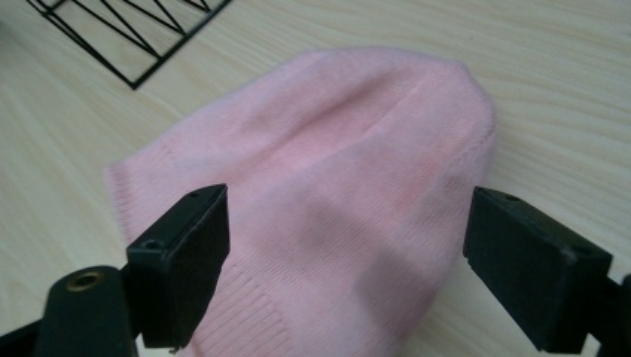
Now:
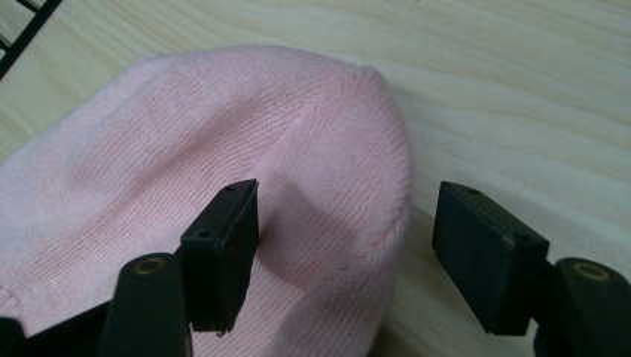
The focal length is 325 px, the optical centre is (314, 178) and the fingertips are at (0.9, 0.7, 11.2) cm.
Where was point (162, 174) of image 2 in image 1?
[313, 124]
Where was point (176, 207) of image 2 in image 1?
[318, 148]
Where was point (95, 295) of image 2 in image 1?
[252, 206]
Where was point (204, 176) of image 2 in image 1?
[342, 126]
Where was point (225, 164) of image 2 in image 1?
[358, 118]
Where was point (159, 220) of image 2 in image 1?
[303, 157]
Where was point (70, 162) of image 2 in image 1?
[250, 111]
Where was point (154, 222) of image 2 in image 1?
[299, 158]
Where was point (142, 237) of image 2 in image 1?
[288, 169]
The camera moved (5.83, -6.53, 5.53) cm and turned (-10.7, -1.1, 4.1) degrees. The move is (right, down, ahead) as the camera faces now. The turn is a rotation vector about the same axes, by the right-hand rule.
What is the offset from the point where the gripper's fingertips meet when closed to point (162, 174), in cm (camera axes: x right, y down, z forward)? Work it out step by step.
In image 1: (313, 124)
Lens distortion: small
Without the rotation = (313, 124) rotated by (10.7, 1.1, -4.1) degrees = (313, 59)
Shift in x = 313 − 162 = 151 px
Pixels from centre = 313 − 314 = -1 px
Depth = (focal length × move right − pixels from centre × move ahead) / shift = (325 × 5.83 − (-1) × 5.53) / 151 = (1894.75 − (-5.53)) / 151 = 1900.28 / 151 = 12.6 cm
Right of the camera = (x − centre x) × depth / focal length = (162 − 314) × 12.6 / 325 = -5.9 cm
Down from the camera = (y − centre y) × depth / focal length = (174 − 178) × 12.6 / 325 = -0.2 cm
Offset = (right, down, depth) − fingertips = (-5.9, -0.2, 12.6) − (0.9, 0.7, 11.2) = (-6.8, -0.9, 1.4) cm
Between the fingers? no
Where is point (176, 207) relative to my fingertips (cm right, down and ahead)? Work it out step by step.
In image 1: (318, 148)
Lens distortion: small
Without the rotation = (318, 148) rotated by (10.7, 1.1, -4.1) degrees = (320, 85)
Shift in x = 320 − 176 = 144 px
Pixels from centre = 320 − 314 = 6 px
Depth = (focal length × move right − pixels from centre × move ahead) / shift = (325 × 5.83 − 6 × 5.53) / 144 = (1894.75 − 33.18) / 144 = 1861.57 / 144 = 12.9 cm
Right of the camera = (x − centre x) × depth / focal length = (176 − 314) × 12.9 / 325 = -5.5 cm
Down from the camera = (y − centre y) × depth / focal length = (207 − 178) × 12.9 / 325 = 1.2 cm
Offset = (right, down, depth) − fingertips = (-5.5, 1.2, 12.9) − (0.9, 0.7, 11.2) = (-6.4, 0.5, 1.7) cm
Between the fingers? no
